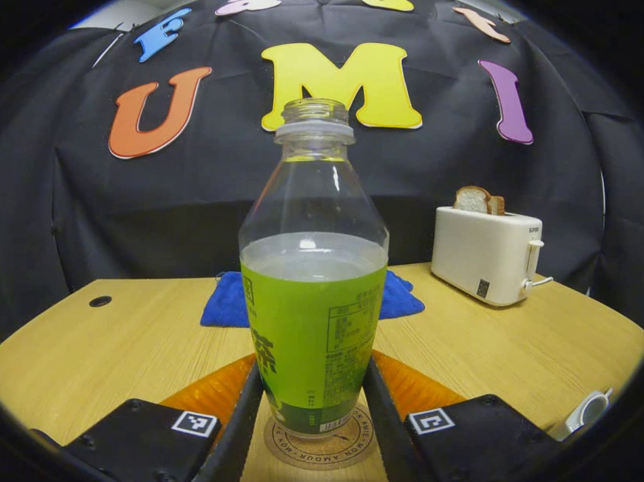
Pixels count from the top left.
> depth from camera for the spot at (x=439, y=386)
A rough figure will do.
9 centimetres
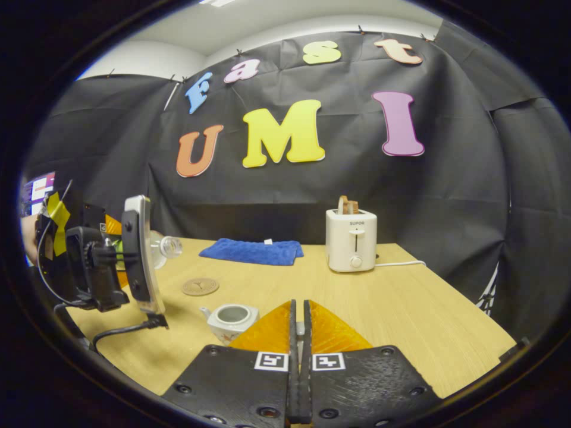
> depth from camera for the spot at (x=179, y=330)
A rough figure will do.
21 centimetres
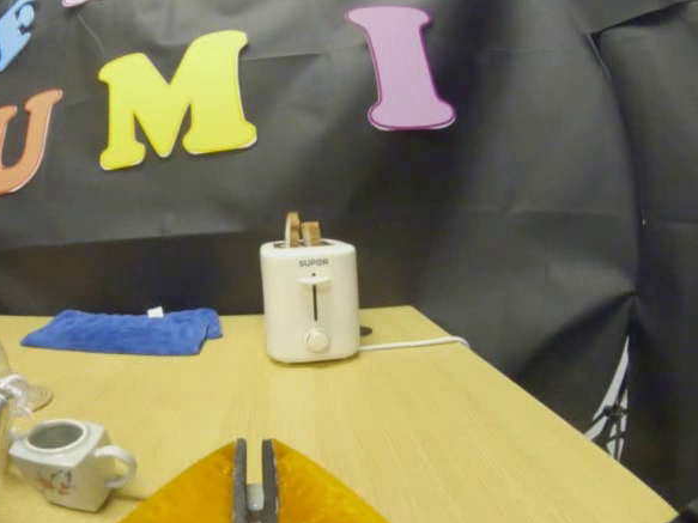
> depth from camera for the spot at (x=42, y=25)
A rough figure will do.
63 centimetres
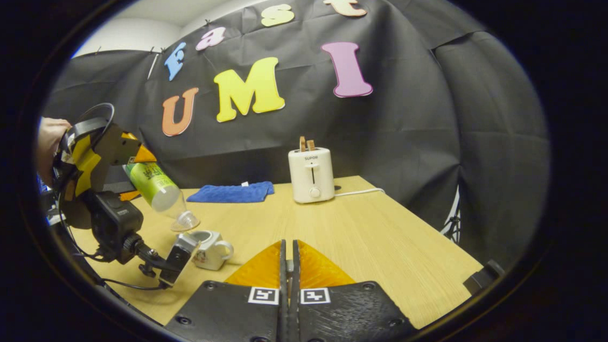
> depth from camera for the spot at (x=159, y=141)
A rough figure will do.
78 centimetres
